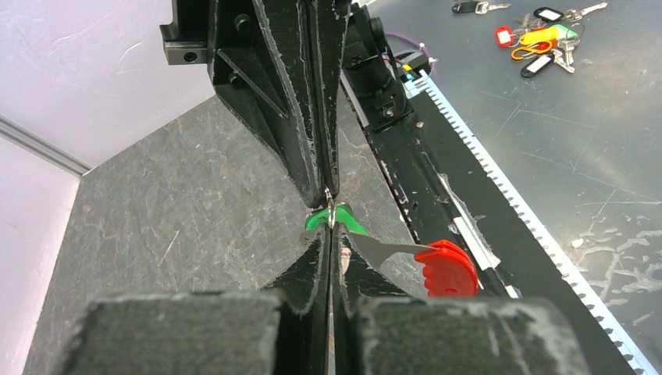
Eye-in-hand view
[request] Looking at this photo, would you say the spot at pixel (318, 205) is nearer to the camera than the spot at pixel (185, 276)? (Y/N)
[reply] Y
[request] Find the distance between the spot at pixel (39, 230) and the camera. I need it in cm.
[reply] 75 centimetres
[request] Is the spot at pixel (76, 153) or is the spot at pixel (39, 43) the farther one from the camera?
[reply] the spot at pixel (76, 153)
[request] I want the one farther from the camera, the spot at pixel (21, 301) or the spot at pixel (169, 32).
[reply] the spot at pixel (21, 301)
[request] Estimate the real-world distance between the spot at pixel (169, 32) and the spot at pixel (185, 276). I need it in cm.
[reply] 47 centimetres
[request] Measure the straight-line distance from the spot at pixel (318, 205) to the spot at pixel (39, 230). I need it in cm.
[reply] 89 centimetres
